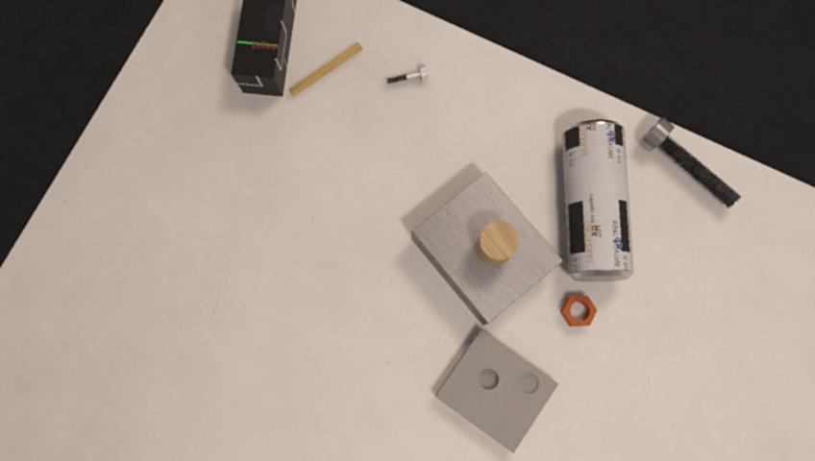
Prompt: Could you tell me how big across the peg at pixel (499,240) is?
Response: 31 millimeters.

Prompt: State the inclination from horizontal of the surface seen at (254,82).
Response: 90°.

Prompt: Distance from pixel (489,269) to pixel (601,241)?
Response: 93 millimeters.

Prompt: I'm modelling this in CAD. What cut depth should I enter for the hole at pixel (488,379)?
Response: 7 millimeters.

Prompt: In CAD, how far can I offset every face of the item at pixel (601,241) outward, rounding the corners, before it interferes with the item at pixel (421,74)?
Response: 133 millimeters.

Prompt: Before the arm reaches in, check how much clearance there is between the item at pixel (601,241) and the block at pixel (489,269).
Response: 8 millimeters.

